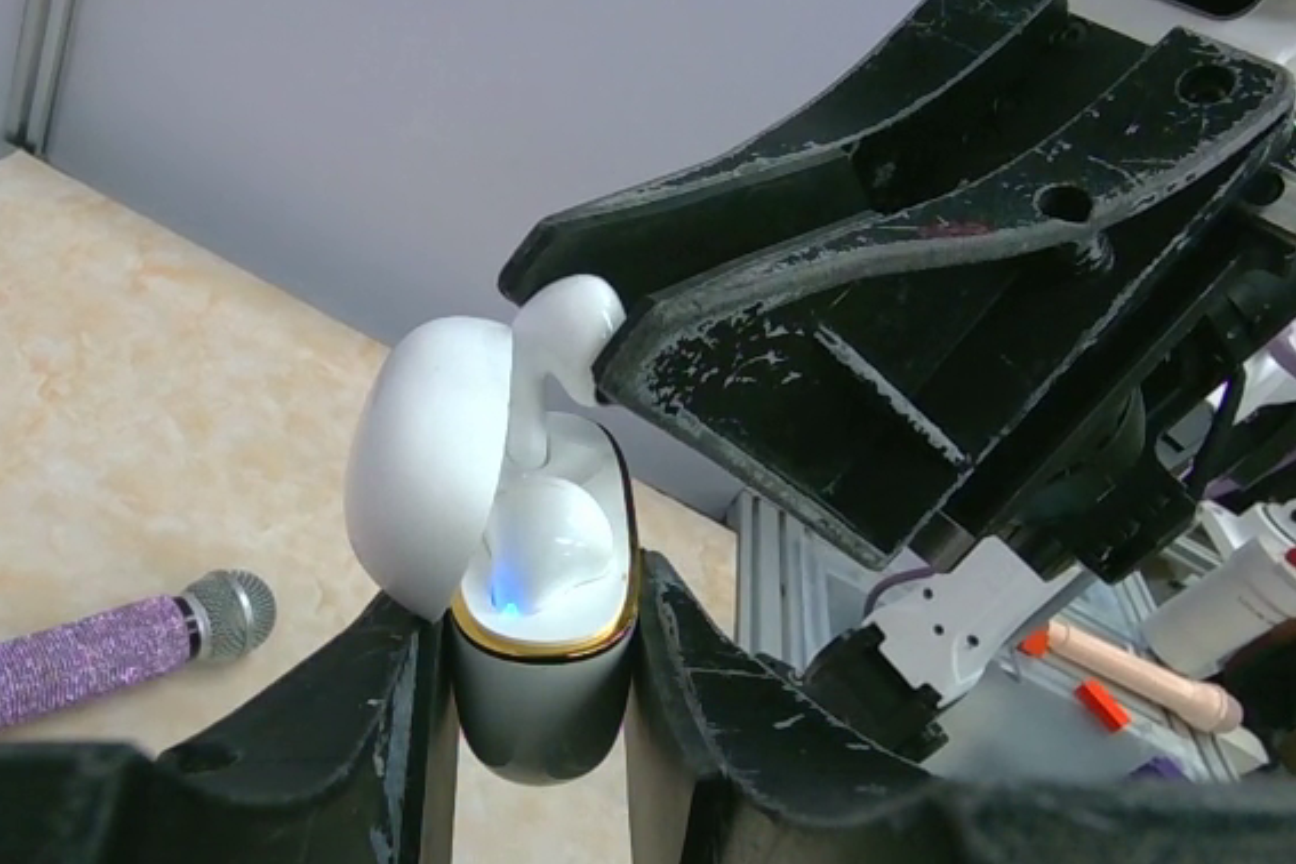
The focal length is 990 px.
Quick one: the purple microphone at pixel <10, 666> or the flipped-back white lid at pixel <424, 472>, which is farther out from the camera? That's the purple microphone.
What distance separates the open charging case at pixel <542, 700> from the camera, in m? It's 0.111m away.
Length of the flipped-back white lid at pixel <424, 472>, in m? around 0.036m
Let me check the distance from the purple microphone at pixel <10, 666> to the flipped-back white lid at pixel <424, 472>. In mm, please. approx 444mm
